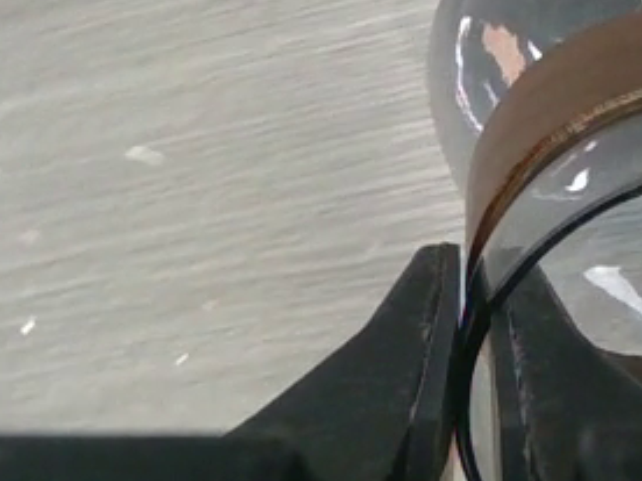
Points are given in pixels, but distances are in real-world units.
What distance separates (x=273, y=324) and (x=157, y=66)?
8.7 centimetres

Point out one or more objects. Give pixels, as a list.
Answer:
- glass carafe (636, 82)

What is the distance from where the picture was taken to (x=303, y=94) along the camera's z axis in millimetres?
280

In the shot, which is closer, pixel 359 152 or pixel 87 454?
pixel 87 454

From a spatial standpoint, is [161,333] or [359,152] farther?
[161,333]

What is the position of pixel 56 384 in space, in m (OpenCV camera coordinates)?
(-0.083, 0.046, 0.351)

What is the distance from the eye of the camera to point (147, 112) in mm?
294

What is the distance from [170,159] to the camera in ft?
0.983

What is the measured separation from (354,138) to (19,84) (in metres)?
0.096

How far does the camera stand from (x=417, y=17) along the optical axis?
261 millimetres

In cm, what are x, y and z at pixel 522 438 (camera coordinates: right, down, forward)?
(1.6, 1.6, 8.0)

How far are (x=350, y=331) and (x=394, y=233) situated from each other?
3.8cm

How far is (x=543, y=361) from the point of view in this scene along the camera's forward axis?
97 millimetres

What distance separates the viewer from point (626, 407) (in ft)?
0.277

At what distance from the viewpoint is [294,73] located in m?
0.278

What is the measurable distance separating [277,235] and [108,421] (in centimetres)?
9.7

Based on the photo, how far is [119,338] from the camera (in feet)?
1.102
